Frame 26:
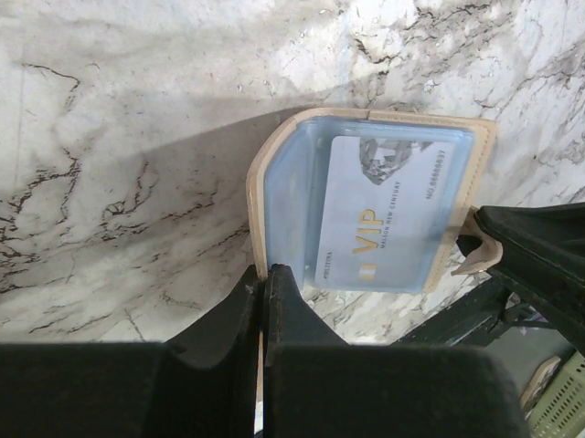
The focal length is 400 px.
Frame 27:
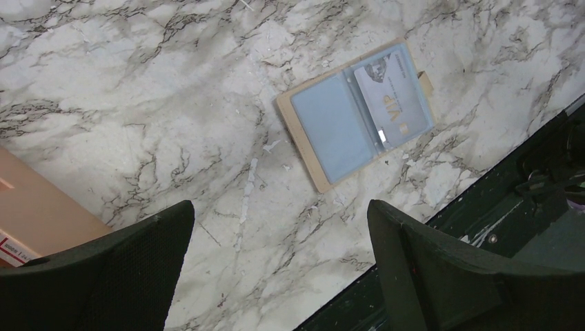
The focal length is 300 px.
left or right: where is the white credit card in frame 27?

right

